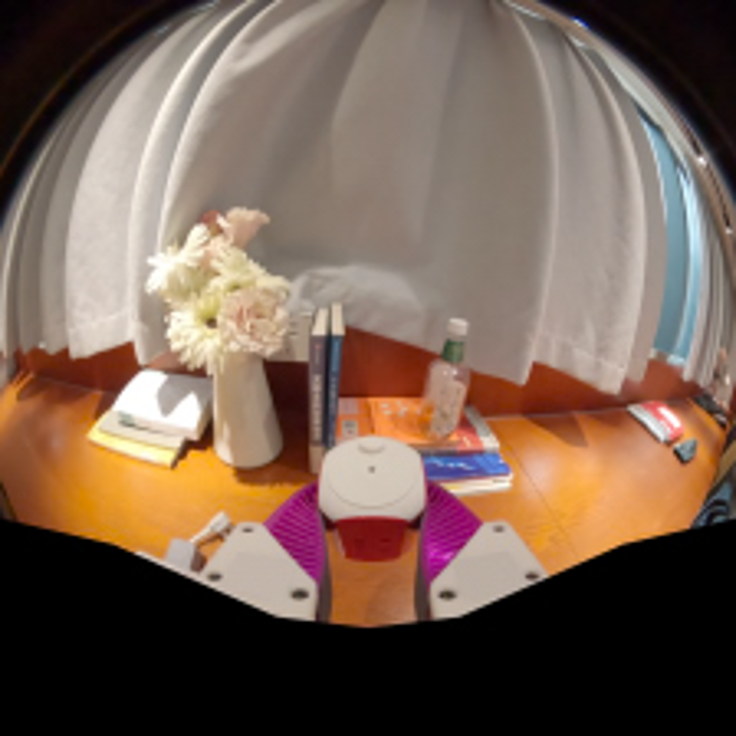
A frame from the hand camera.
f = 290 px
What's the z-distance of point (280, 366) from the camera in m? Leave out the unit. Answer: 0.538
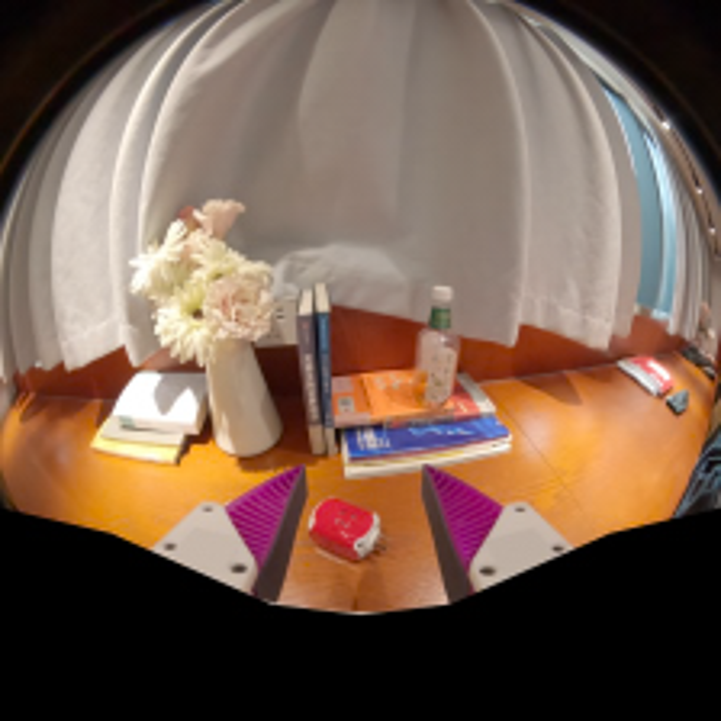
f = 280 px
What's the z-distance of point (214, 374) from the camera in m? Leave out the unit. Answer: 0.384
